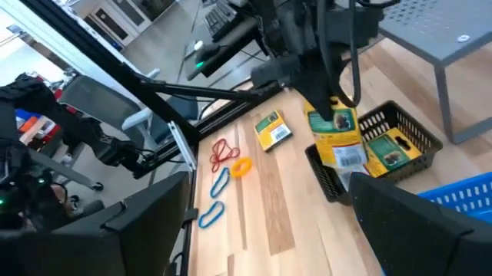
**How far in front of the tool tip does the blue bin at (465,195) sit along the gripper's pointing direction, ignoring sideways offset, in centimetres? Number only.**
13.6

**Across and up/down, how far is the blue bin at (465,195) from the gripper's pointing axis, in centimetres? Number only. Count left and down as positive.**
-22.9, 9.8

